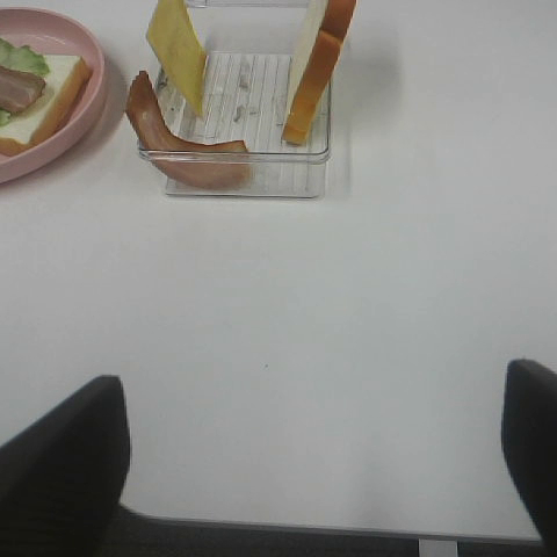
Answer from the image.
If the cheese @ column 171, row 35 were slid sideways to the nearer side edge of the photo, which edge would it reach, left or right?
left
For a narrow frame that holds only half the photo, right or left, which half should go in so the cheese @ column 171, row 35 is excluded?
right
